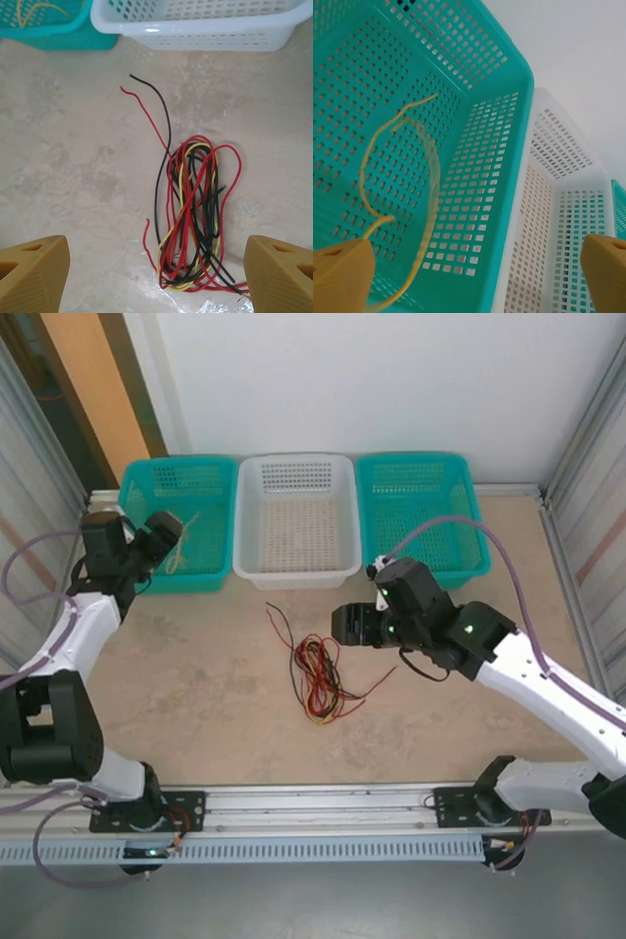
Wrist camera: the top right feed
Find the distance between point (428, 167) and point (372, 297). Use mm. 189 mm
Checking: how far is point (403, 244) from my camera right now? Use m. 0.276 m
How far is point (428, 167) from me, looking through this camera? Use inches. 12.9 in
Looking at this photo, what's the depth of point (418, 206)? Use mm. 302 mm
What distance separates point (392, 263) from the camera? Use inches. 10.3 in
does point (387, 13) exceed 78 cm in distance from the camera nope
